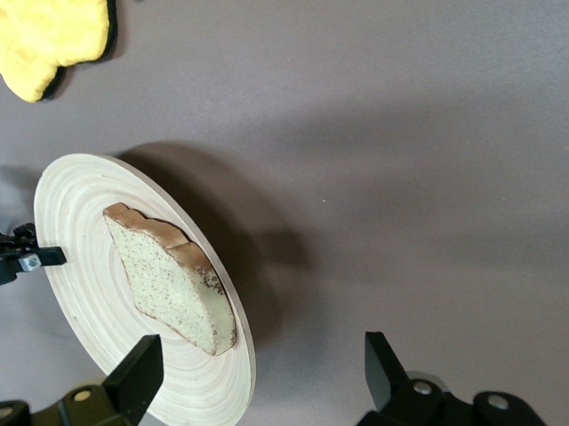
Q: How far away does the plate at (88,293) sit from the point where this was shot? No need to be exact. Tell me briefly.
A: The plate at (88,293) sits about 394 mm away.
Q: How far away does the spot at (437,115) sit from the point where this was shot? No need to be exact. Tell me briefly.
A: The spot at (437,115) sits about 200 mm away.
Q: How far away does the bread at (168,280) sit from the point where this was shot? No need to be exact. Tell me briefly.
A: The bread at (168,280) sits about 256 mm away.
